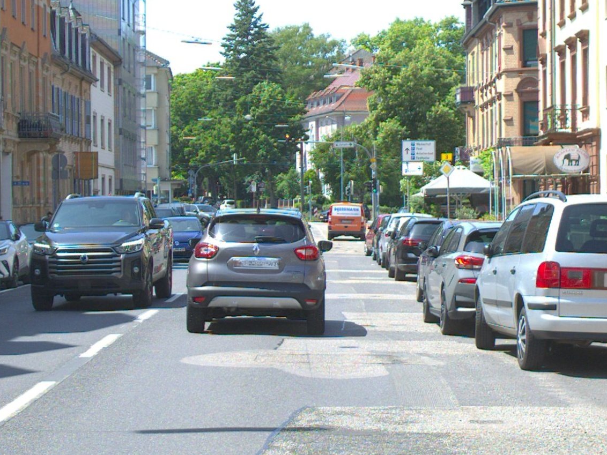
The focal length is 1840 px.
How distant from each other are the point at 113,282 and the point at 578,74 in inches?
1574

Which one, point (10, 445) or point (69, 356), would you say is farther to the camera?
point (69, 356)

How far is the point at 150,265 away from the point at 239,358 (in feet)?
32.6

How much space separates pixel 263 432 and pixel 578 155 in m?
46.9

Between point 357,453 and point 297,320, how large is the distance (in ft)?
36.2

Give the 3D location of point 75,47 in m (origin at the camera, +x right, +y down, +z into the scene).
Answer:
(-9.70, -7.63, 78.33)

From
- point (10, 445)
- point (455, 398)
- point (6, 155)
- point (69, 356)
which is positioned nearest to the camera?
point (10, 445)

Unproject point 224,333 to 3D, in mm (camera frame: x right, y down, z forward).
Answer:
(-1001, 1331, 23317)

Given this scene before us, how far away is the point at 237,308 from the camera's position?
22088 mm

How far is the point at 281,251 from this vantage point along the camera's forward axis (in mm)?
22217

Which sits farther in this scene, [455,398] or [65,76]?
[65,76]

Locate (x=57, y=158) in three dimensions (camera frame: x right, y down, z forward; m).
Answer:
(-9.81, -2.75, 73.11)

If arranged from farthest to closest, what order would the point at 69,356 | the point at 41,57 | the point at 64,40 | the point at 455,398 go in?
1. the point at 64,40
2. the point at 41,57
3. the point at 69,356
4. the point at 455,398

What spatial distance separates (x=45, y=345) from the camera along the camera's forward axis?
21.3 metres

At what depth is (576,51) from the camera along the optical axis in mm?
66194

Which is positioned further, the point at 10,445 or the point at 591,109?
the point at 591,109

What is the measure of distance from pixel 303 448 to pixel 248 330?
39.1ft

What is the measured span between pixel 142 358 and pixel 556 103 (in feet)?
175

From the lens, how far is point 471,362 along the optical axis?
19361 millimetres

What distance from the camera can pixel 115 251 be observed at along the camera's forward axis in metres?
29.2

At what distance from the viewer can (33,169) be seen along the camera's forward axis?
6761cm

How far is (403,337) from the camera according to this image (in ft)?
76.4

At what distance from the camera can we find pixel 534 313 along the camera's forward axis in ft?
60.3
